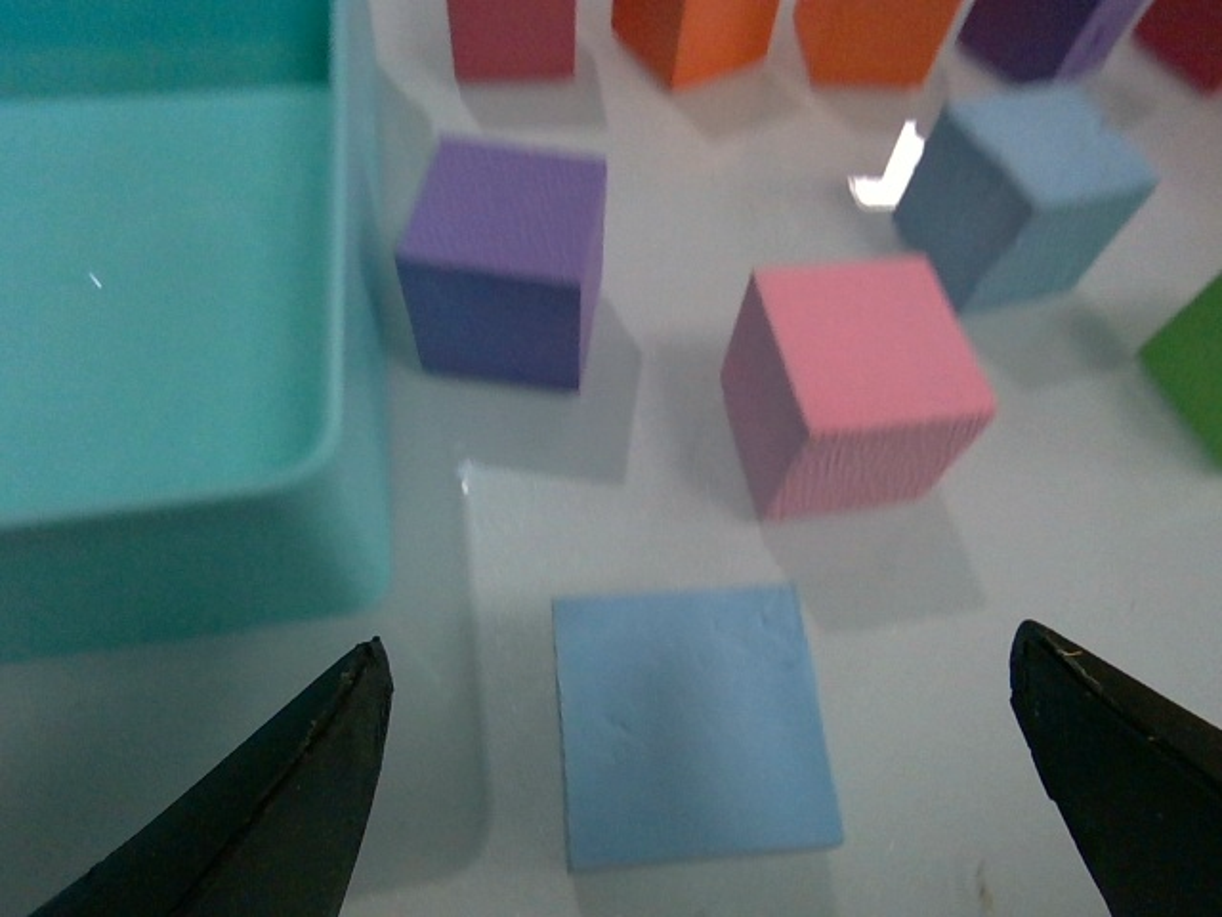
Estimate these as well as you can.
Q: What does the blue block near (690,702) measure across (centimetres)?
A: Approximately 5.9 cm.
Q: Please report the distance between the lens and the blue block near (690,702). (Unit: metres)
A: Looks like 0.174 m.
